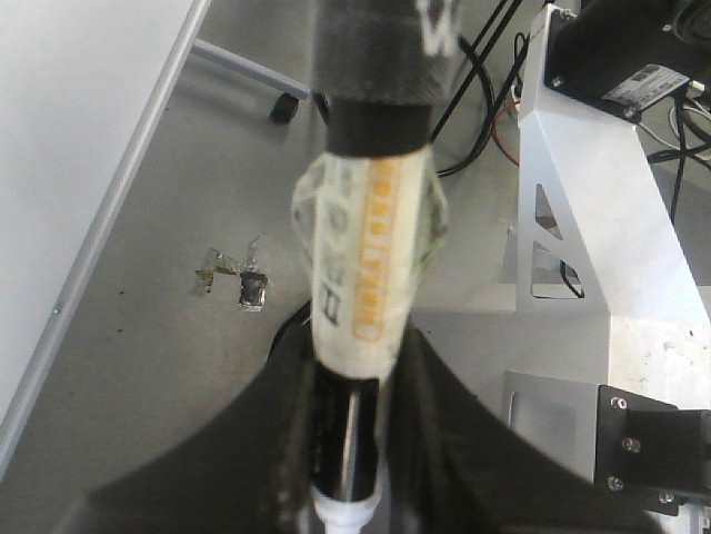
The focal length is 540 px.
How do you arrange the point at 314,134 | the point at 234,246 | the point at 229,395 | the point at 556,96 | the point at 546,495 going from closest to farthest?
1. the point at 546,495
2. the point at 556,96
3. the point at 229,395
4. the point at 234,246
5. the point at 314,134

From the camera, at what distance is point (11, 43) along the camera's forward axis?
0.956 feet

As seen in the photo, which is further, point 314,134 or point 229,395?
point 314,134

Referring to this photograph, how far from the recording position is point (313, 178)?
0.096 meters

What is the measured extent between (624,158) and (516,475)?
456 mm

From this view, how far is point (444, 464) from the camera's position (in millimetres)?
71

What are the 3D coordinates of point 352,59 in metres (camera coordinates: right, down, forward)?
(-0.001, -0.026, 0.077)

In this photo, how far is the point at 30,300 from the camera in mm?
331

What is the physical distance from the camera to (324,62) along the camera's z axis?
81 millimetres

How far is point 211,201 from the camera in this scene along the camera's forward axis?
1091mm

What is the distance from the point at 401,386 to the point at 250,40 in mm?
1238

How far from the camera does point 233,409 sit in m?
0.081

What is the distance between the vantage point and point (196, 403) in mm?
974

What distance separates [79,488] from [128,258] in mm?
386

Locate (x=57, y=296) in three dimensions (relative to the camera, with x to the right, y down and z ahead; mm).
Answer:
(-191, 35, 351)

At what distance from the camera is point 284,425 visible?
0.076m

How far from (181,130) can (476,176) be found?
2.219ft

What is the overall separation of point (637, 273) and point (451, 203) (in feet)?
2.557

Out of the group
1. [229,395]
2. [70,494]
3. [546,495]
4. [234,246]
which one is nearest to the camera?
[546,495]

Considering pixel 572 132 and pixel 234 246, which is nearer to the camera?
pixel 572 132

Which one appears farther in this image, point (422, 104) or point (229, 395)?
point (229, 395)

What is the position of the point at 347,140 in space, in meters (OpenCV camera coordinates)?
(-0.001, -0.015, 0.083)

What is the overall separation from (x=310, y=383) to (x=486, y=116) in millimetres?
1358
